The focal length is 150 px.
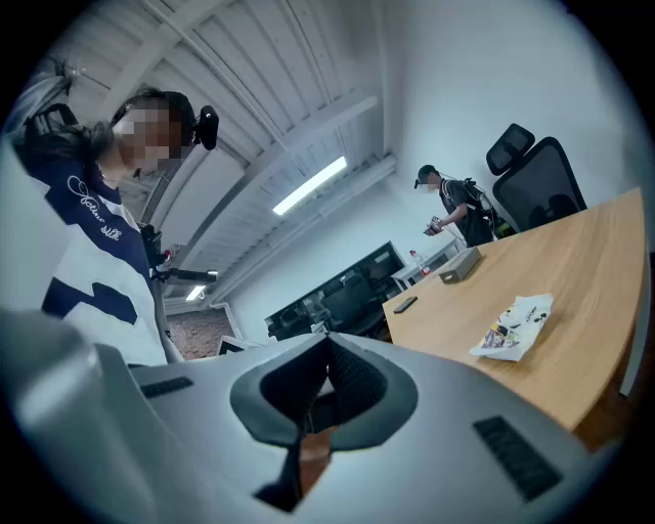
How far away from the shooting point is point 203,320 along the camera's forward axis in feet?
10.76

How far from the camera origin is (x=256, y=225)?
9.680 feet

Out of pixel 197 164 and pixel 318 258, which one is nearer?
pixel 197 164

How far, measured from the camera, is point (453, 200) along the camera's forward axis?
1.08 metres

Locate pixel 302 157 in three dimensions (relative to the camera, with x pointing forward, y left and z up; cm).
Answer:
(213.5, 38.2, 159.9)

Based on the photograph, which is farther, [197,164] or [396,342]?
[197,164]

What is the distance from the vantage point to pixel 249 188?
1789 millimetres

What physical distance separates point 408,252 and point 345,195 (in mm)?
1625

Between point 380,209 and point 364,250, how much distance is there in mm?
902

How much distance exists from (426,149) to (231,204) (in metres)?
2.67

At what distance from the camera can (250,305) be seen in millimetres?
3773

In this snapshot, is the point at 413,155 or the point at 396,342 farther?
the point at 413,155

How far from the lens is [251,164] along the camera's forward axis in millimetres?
1755

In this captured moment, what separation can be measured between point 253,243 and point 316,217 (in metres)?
1.65

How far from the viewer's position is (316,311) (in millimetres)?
3430

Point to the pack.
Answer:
[511, 325]

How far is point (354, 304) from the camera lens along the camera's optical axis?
7.140 feet

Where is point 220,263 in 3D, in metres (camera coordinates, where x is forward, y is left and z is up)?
(3.262, 2.529, -0.086)
